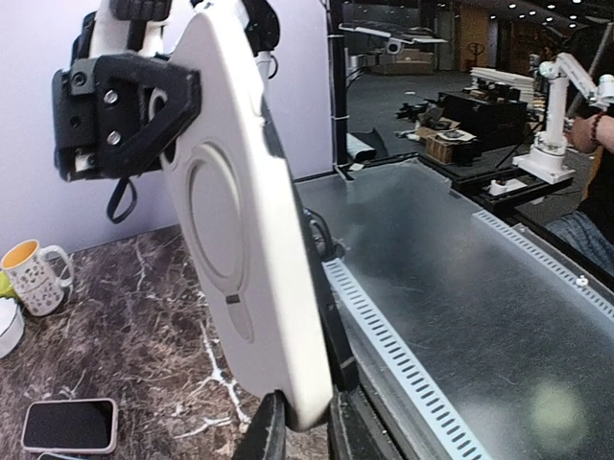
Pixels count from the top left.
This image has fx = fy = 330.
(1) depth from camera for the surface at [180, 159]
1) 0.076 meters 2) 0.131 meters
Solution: 2
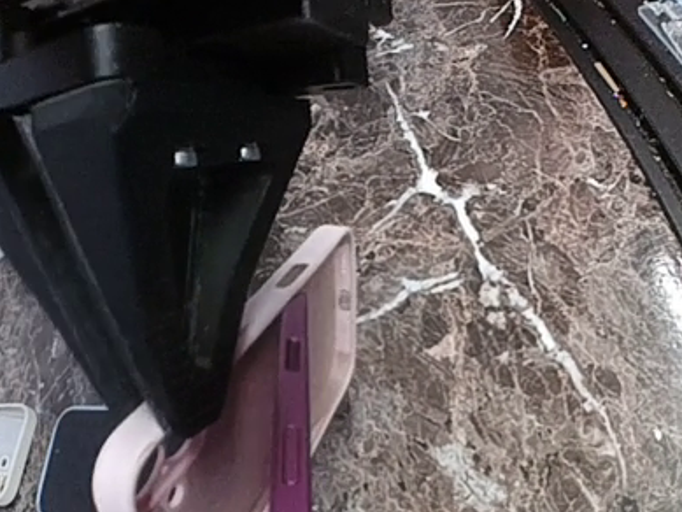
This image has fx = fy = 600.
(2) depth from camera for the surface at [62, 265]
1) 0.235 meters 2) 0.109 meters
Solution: 2
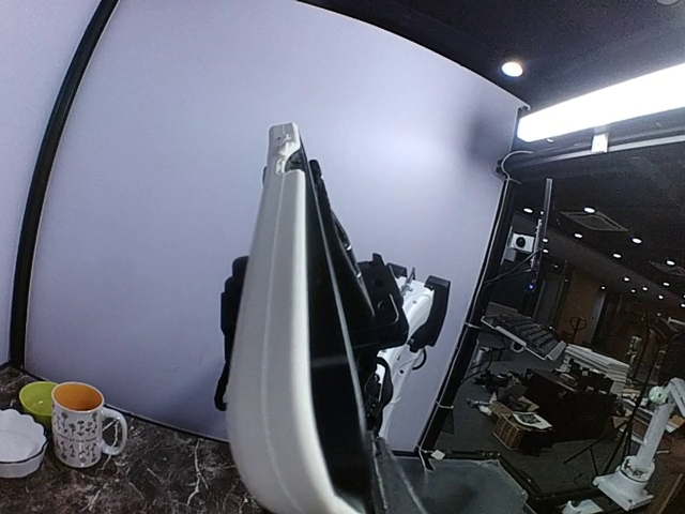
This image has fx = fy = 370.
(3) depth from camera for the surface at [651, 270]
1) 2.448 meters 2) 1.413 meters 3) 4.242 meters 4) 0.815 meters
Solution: 3
